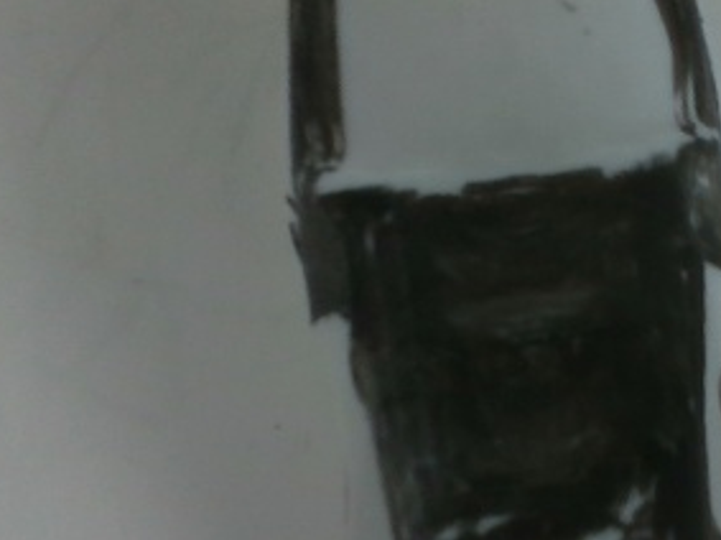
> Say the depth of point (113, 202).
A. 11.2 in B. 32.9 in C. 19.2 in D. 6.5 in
D
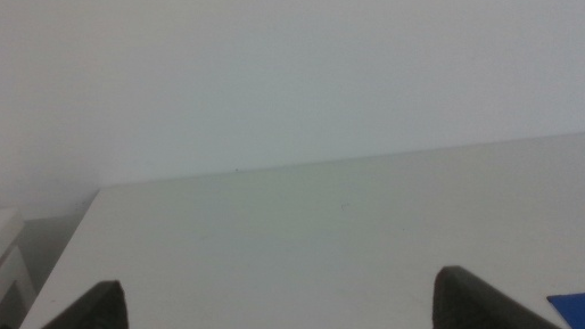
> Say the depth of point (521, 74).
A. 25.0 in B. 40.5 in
A
